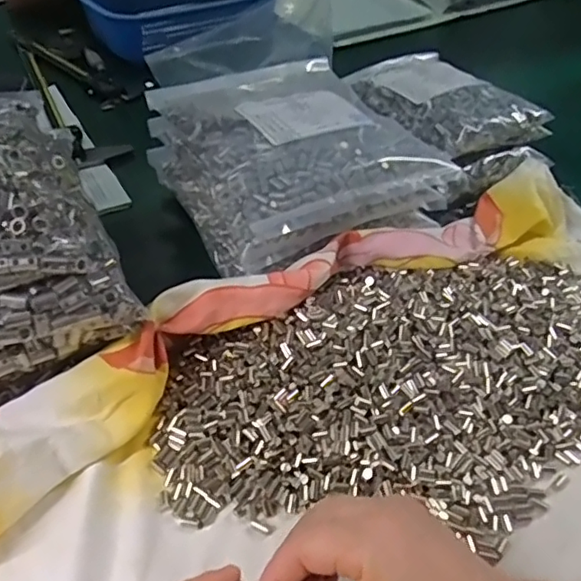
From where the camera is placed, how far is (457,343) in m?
0.420

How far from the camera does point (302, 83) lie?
548 millimetres

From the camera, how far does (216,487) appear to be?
0.357 m

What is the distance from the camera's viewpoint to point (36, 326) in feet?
1.119

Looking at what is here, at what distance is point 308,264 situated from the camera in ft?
1.449

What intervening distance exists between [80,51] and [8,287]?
0.623 meters

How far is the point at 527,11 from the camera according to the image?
4.084 feet

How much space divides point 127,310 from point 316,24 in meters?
0.928

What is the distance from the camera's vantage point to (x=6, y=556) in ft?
1.059

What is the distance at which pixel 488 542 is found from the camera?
33.6 cm

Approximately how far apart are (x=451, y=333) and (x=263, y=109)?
239 mm

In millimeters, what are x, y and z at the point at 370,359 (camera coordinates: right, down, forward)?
(55, 47, 399)

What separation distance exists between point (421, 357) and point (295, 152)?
18.1 centimetres

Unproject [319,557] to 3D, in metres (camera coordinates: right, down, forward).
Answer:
(0.012, 0.114, 0.248)

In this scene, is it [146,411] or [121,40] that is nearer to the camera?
[146,411]

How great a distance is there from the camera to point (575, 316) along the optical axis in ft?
1.530

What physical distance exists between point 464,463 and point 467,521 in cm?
3.7

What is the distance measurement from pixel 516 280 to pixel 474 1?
2.650ft

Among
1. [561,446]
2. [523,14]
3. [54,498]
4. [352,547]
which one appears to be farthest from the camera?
[523,14]

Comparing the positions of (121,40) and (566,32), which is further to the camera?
(566,32)

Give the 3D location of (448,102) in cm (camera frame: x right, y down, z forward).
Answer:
(14.7, -17.5, 54.4)

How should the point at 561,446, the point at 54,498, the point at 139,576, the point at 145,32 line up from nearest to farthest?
1. the point at 139,576
2. the point at 54,498
3. the point at 561,446
4. the point at 145,32

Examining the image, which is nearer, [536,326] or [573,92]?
[536,326]
